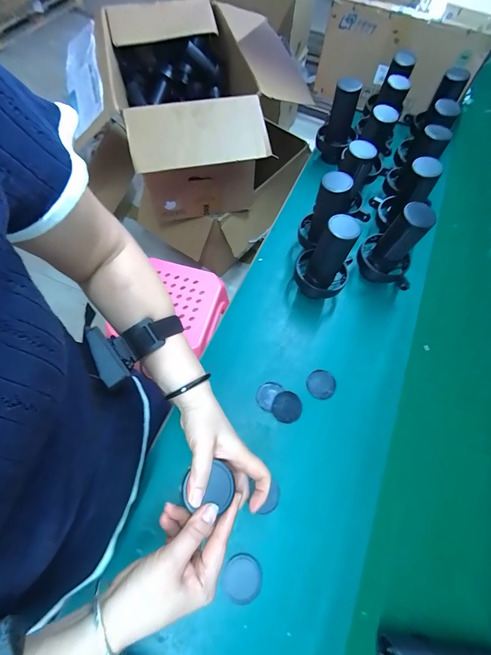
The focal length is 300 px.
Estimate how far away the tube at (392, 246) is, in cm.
54.9
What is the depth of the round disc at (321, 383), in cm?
51.7
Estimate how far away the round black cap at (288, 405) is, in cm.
49.6
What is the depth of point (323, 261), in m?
0.490
